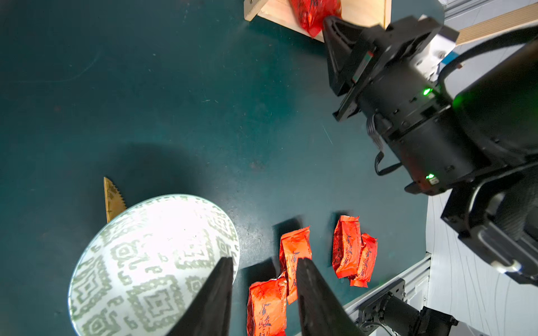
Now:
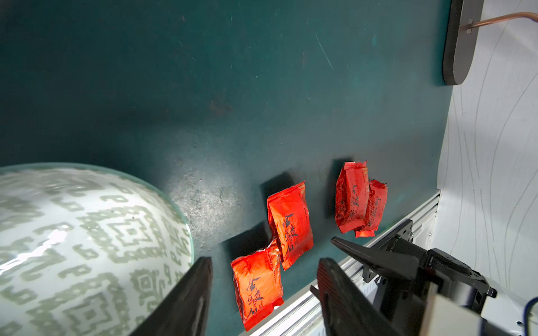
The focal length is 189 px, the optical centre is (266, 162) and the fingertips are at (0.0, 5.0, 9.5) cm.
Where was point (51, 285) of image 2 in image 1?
[140, 276]
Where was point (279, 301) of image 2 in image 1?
[282, 334]
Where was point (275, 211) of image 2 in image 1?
[286, 247]
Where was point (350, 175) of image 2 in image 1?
[345, 226]
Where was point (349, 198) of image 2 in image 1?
[344, 246]
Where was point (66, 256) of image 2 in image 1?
[151, 257]
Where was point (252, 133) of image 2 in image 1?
[274, 186]
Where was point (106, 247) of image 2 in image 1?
[174, 255]
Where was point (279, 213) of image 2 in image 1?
[289, 249]
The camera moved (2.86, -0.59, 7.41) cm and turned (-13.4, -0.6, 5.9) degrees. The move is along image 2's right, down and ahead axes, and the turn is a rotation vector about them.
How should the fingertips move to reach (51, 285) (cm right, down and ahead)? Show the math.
In image 1: (140, 276)
Lens distortion: small
With the camera's turn undone = (140, 276) rotated by (13.4, 0.6, -5.9) degrees = (165, 232)
Parallax in x = 165 - 51 = 114 px
Pixels from centre = 165 - 266 = -101 px
Depth = (focal length * move right - pixels from centre * move ahead) / parallax = (189 * 2.86 - (-101) * 7.41) / 114 = (540.54 - (-748.41)) / 114 = 1288.95 / 114 = 11.3 cm
Right of the camera: about -12.9 cm
Down from the camera: about 6.9 cm
Offset = (right, down, depth) - fingertips = (-12.9, 6.9, 11.3) - (0.0, 5.0, 9.5) = (-12.9, 1.9, 1.8) cm
Is that point where the fingertips would close? no
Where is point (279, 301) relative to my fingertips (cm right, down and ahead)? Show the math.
In image 1: (282, 334)
Lens distortion: small
With the camera's turn undone = (282, 334) rotated by (13.4, 0.6, -5.9) degrees = (294, 264)
Parallax in y = 264 - 301 = -37 px
Pixels from centre = 264 - 162 = 102 px
Depth = (focal length * move down - pixels from centre * move ahead) / parallax = (189 * (-0.59) - 102 * 7.41) / (-37) = (-111.51 - 755.82) / (-37) = -867.33 / (-37) = 23.4 cm
Right of the camera: about 1.7 cm
Down from the camera: about 16.1 cm
Offset = (right, down, depth) - fingertips = (1.7, 16.1, 23.4) - (0.0, 5.0, 9.5) = (1.7, 11.1, 13.9) cm
Is that point where the fingertips would close? no
